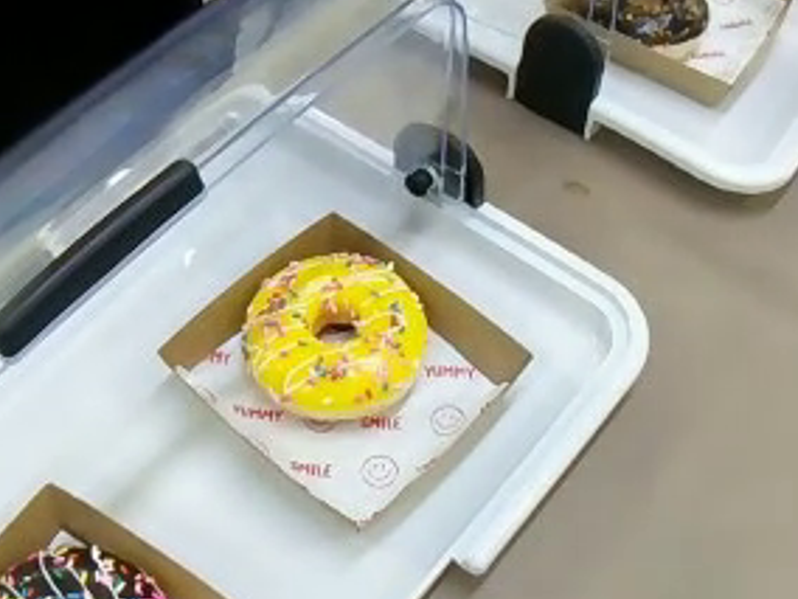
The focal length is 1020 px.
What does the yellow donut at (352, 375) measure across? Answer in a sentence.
Side to side, the width of the yellow donut at (352, 375) is about 9.0 centimetres.
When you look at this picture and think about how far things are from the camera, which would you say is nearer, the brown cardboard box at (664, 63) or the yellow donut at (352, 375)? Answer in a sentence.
From the camera's viewpoint, the closer of the brown cardboard box at (664, 63) and the yellow donut at (352, 375) is the yellow donut.
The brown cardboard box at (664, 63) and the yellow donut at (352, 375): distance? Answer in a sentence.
The distance separating the brown cardboard box at (664, 63) and the yellow donut at (352, 375) is roughly 31.9 centimetres.
